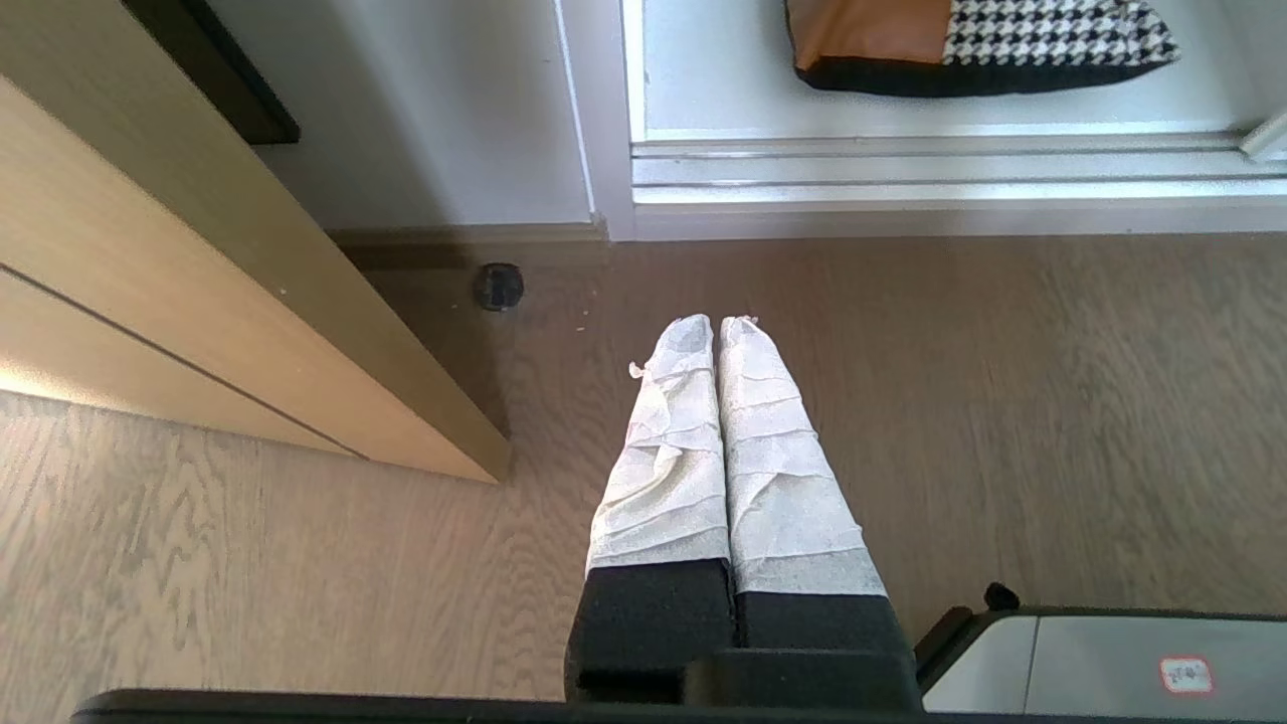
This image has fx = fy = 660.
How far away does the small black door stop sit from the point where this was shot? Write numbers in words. Eighty-one centimetres
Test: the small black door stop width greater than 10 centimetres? Nope
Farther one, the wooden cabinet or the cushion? The cushion
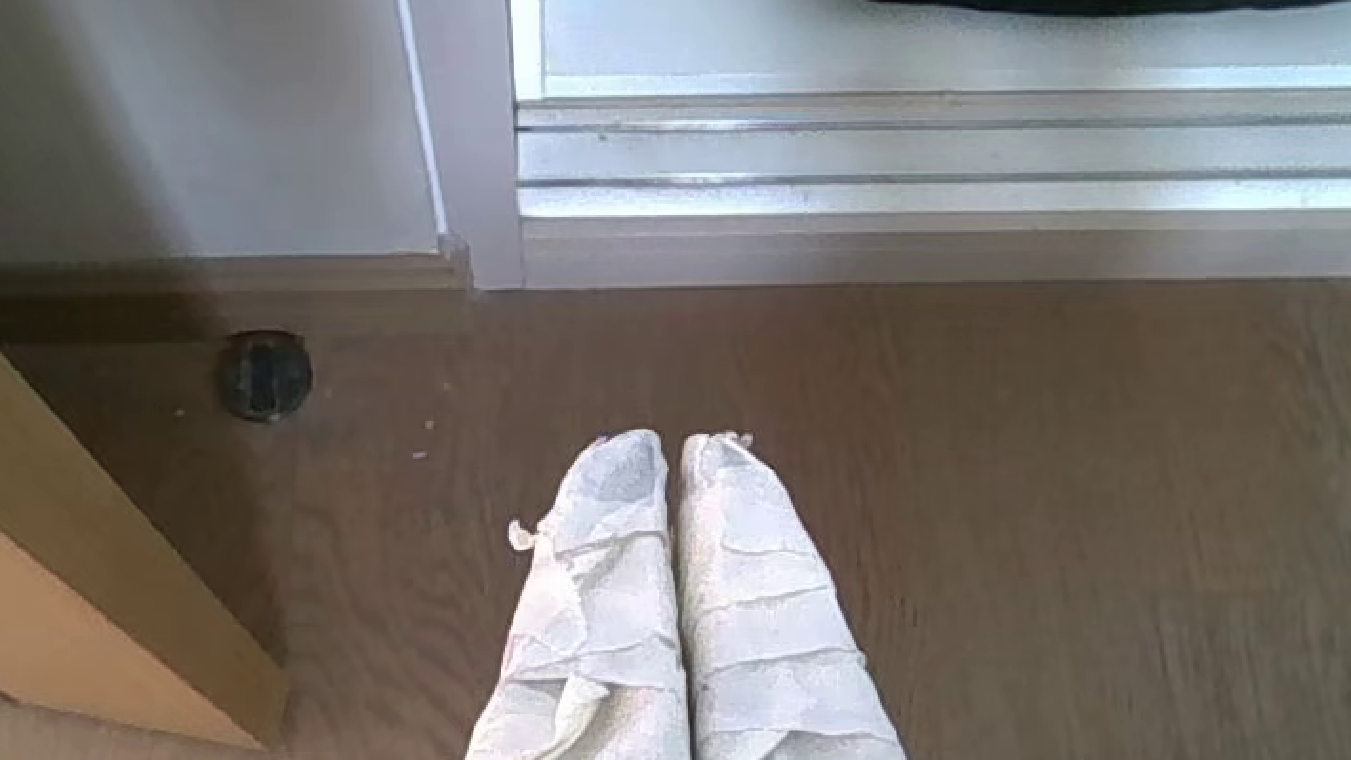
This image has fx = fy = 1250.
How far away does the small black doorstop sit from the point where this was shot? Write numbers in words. Eighty-one centimetres
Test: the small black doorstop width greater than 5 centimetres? Yep
